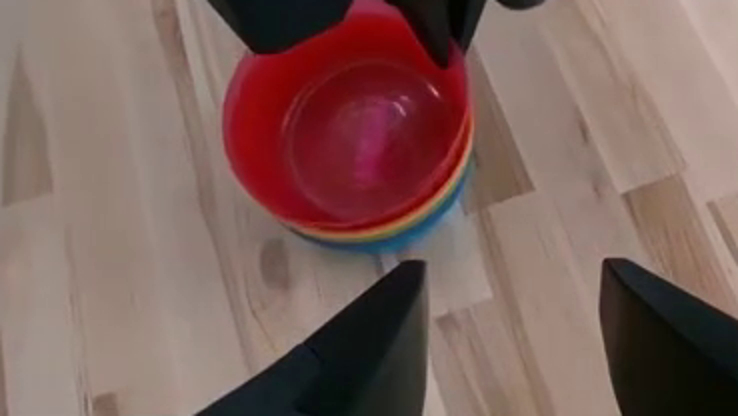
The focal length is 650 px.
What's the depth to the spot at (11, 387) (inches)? 15.1 inches
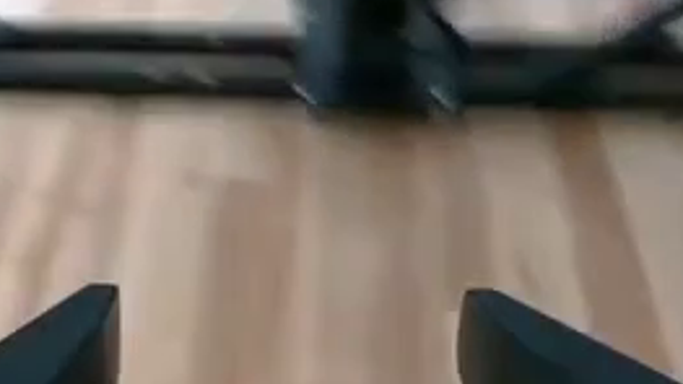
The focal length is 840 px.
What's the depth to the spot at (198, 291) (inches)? 22.0 inches
